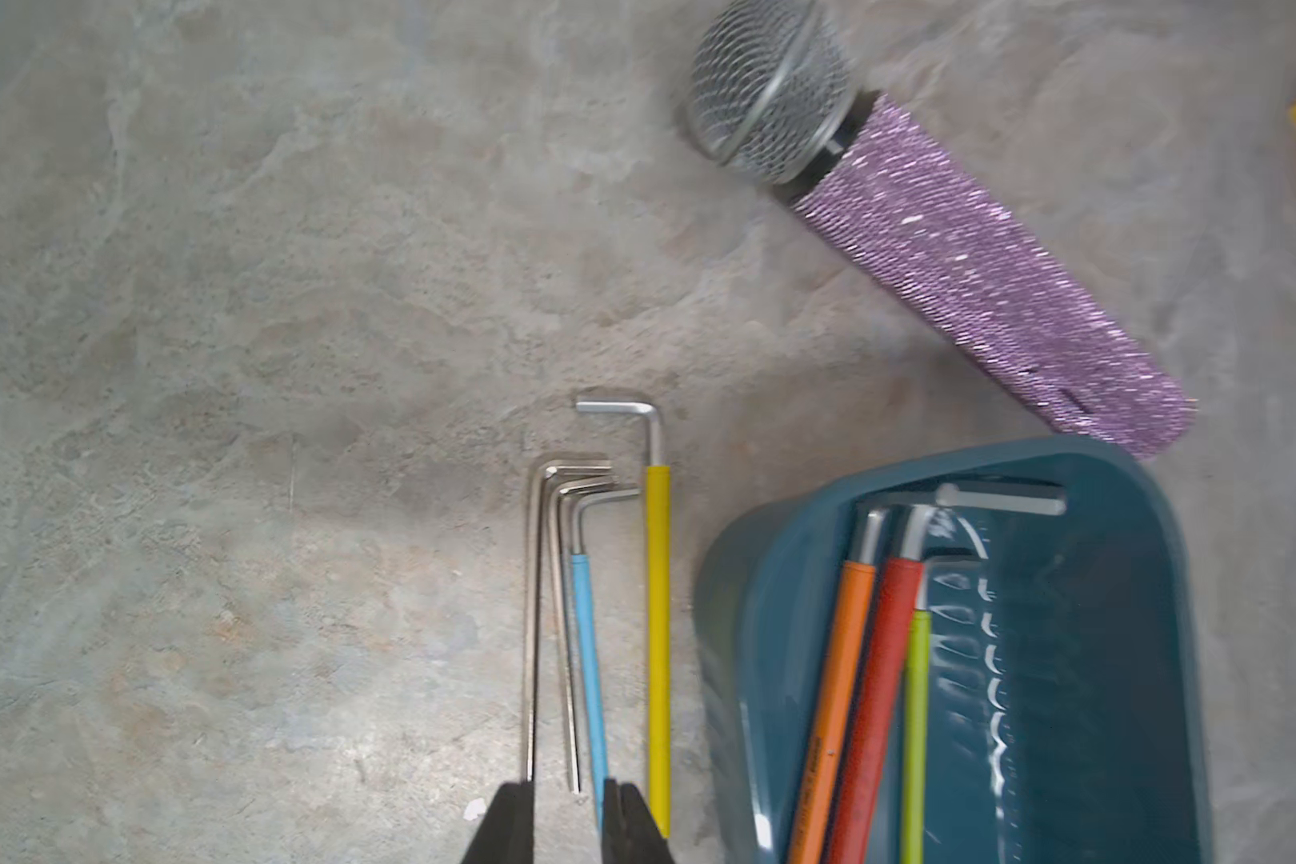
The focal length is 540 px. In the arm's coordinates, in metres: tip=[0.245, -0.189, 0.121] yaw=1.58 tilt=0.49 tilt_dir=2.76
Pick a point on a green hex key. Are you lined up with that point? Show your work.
Green hex key: pixel (914, 742)
Where the gripper would land: (522, 618)
Offset right in the image ~ 0.168 m
Offset up in the image ~ -0.058 m
Image right, in the arm's axes = (cos(yaw), sin(yaw)) = (cos(1.58), sin(1.58)) = (-0.009, 1.000)
Image up, in the arm's axes = (-sin(yaw), cos(yaw)) = (-1.000, -0.009)
Move = offset right * image right + offset up * image up = 0.168 * (-0.009, 1.000) + (-0.058) * (-1.000, -0.009) = (0.056, 0.169) m
New position = tip + move = (0.245, -0.189) + (0.056, 0.169) = (0.301, -0.020) m
Length of the move = sqrt(0.056**2 + 0.169**2) = 0.178 m
Lined up (within 0.02 m)? 0.178 >= 0.02, so no
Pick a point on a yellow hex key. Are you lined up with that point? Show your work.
Yellow hex key: pixel (658, 650)
Where the gripper would land: (522, 618)
Offset right in the image ~ 0.052 m
Offset up in the image ~ -0.012 m
Image right, in the arm's axes = (cos(yaw), sin(yaw)) = (cos(1.58), sin(1.58)) = (-0.009, 1.000)
Image up, in the arm's axes = (-sin(yaw), cos(yaw)) = (-1.000, -0.009)
Move = offset right * image right + offset up * image up = 0.052 * (-0.009, 1.000) + (-0.012) * (-1.000, -0.009) = (0.012, 0.052) m
New position = tip + move = (0.245, -0.189) + (0.012, 0.052) = (0.257, -0.137) m
Length of the move = sqrt(0.012**2 + 0.052**2) = 0.053 m
Lined up (within 0.02 m)? 0.053 >= 0.02, so no
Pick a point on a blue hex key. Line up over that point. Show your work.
Blue hex key: pixel (589, 658)
Where the gripper would land: (522, 618)
Offset right in the image ~ 0.025 m
Offset up in the image ~ -0.015 m
Image right, in the arm's axes = (cos(yaw), sin(yaw)) = (cos(1.58), sin(1.58)) = (-0.009, 1.000)
Image up, in the arm's axes = (-sin(yaw), cos(yaw)) = (-1.000, -0.009)
Move = offset right * image right + offset up * image up = 0.025 * (-0.009, 1.000) + (-0.015) * (-1.000, -0.009) = (0.015, 0.025) m
New position = tip + move = (0.245, -0.189) + (0.015, 0.025) = (0.260, -0.164) m
Length of the move = sqrt(0.015**2 + 0.025**2) = 0.029 m
Lined up to begin with (within 0.02 m)? 0.029 >= 0.02, so no
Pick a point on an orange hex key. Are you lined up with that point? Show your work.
Orange hex key: pixel (830, 707)
Where the gripper would land: (522, 618)
Offset right in the image ~ 0.126 m
Offset up in the image ~ -0.039 m
Image right, in the arm's axes = (cos(yaw), sin(yaw)) = (cos(1.58), sin(1.58)) = (-0.009, 1.000)
Image up, in the arm's axes = (-sin(yaw), cos(yaw)) = (-1.000, -0.009)
Move = offset right * image right + offset up * image up = 0.126 * (-0.009, 1.000) + (-0.039) * (-1.000, -0.009) = (0.038, 0.126) m
New position = tip + move = (0.245, -0.189) + (0.038, 0.126) = (0.283, -0.063) m
Length of the move = sqrt(0.038**2 + 0.126**2) = 0.132 m
Lined up (within 0.02 m)? 0.132 >= 0.02, so no
